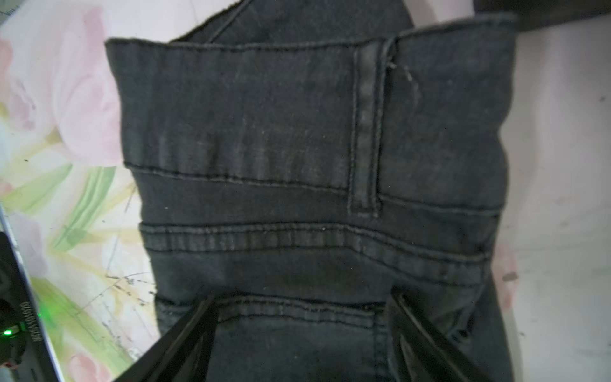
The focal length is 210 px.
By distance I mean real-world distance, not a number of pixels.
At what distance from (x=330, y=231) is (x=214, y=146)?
0.207ft

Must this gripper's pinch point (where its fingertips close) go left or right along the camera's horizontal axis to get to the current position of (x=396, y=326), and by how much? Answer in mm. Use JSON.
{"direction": "right", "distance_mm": 39}

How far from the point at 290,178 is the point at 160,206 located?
66 mm

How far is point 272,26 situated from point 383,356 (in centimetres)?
15.2

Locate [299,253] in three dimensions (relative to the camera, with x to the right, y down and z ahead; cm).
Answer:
(-0.1, 3.0, 10.1)

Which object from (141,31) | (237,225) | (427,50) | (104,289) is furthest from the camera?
(104,289)

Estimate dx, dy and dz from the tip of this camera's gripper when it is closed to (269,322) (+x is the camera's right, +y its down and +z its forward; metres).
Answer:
(-0.017, 0.013, 0.012)

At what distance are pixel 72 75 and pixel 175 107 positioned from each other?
0.470 feet

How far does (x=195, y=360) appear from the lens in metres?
0.079

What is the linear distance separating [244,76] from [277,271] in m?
0.085

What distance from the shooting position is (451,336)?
0.305 feet

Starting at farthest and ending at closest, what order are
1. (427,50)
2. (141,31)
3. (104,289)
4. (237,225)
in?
(104,289)
(141,31)
(237,225)
(427,50)

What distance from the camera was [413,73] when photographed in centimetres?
8.2

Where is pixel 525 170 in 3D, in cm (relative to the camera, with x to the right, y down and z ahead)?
(9.4, -0.6, 9.0)

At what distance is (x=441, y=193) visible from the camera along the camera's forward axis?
8.4 cm

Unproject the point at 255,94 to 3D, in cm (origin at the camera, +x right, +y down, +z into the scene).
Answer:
(-2.1, -3.7, 9.2)

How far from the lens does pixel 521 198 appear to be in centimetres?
9.2

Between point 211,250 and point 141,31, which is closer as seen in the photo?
point 211,250

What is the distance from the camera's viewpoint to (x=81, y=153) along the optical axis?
0.171m

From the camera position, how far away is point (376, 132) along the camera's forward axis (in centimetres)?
8.6

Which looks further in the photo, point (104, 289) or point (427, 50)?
point (104, 289)

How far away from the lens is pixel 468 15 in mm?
87

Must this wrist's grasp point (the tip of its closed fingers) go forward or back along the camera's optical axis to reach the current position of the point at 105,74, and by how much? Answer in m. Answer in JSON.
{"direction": "forward", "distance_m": 0.056}

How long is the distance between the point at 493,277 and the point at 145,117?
6.87 inches

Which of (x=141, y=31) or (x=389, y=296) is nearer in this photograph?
(x=389, y=296)

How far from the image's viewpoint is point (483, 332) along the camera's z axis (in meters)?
0.098

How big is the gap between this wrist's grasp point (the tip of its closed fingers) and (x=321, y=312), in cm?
1.3
